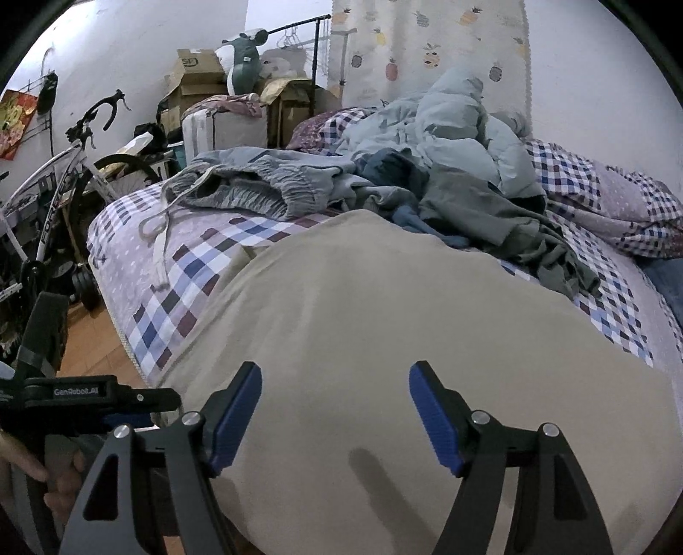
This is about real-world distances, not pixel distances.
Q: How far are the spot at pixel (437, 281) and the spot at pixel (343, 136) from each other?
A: About 877 millimetres.
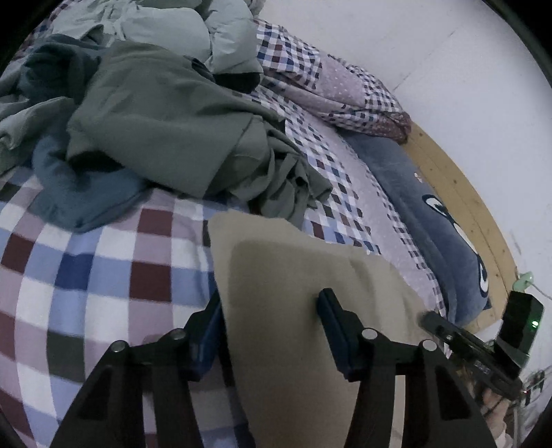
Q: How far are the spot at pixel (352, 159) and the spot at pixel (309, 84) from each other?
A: About 321 millimetres.
